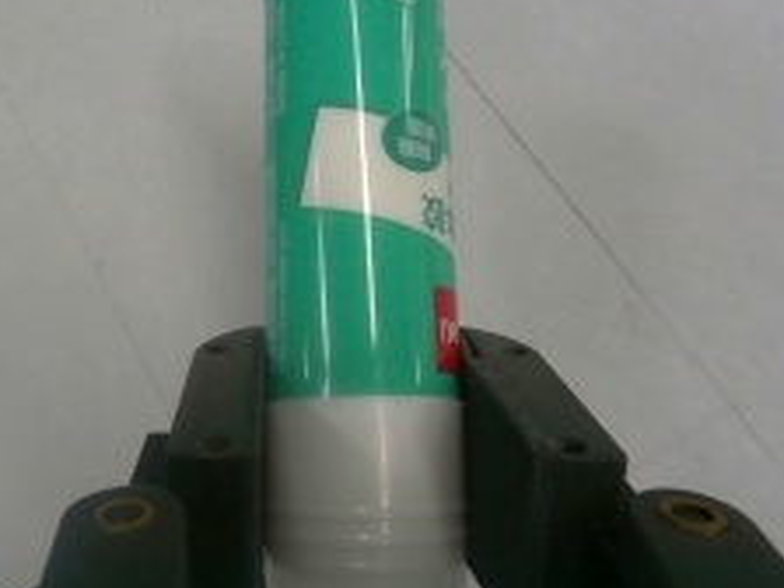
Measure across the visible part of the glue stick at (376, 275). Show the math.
Physical span ≈ 2.0 cm
Edge pixels: (270, 277), (452, 274)
Apparent span = √((452 - 270)² + (277 - 274)²) = 182 px
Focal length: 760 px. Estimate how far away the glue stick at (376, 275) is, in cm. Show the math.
Distance = focal length · physical span / apparent span = 760 · 2.0 / 182 = 8.4 cm
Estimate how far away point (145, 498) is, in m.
0.07
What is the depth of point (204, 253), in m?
0.16
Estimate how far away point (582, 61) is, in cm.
16.3
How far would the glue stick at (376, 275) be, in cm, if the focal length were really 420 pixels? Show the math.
Distance = focal length · physical span / apparent span = 420 · 2.0 / 182 = 4.6 cm
